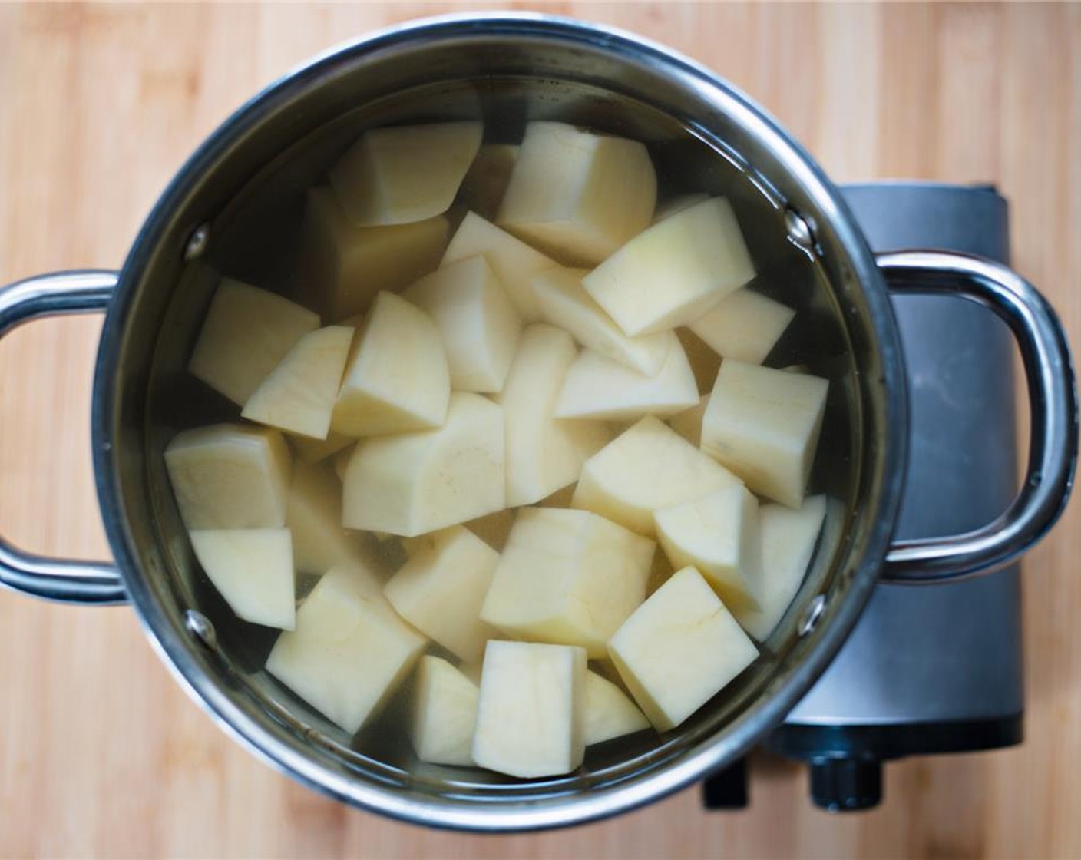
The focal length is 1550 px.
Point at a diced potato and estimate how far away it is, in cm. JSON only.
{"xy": [537, 425], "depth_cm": 46.0}
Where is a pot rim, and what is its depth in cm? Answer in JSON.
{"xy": [591, 798], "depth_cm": 41.5}
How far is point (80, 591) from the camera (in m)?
0.419
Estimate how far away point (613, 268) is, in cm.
45.9
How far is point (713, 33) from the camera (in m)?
0.544
